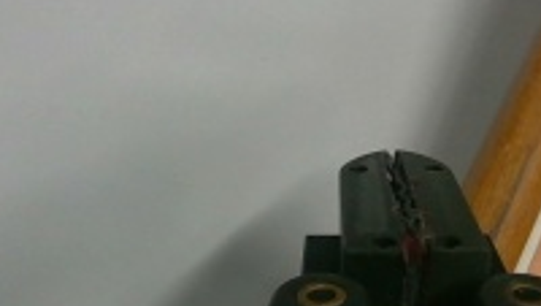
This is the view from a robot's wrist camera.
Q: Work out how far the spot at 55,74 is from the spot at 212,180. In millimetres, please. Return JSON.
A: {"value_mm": 45}
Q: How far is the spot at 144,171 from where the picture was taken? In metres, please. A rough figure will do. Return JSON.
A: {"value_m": 0.13}
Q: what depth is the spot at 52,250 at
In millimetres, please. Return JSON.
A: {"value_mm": 117}
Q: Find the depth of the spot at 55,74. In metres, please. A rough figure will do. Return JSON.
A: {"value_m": 0.14}
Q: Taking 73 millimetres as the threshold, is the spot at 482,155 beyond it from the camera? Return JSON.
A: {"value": true}
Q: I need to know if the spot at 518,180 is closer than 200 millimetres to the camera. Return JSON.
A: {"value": true}
